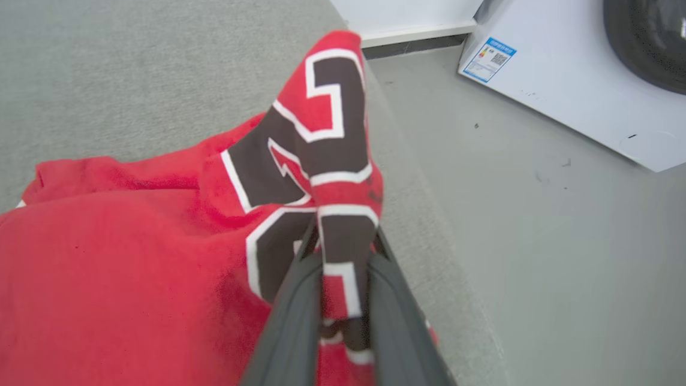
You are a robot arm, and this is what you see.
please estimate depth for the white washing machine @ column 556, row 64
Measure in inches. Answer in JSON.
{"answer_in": 25}
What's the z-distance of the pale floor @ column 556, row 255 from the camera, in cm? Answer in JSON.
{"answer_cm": 68}
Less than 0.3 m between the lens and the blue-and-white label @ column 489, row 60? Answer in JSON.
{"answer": false}
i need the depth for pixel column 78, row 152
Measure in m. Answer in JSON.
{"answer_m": 0.17}
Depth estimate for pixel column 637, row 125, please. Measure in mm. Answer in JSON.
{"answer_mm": 712}
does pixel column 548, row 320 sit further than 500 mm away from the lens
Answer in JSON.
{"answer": true}
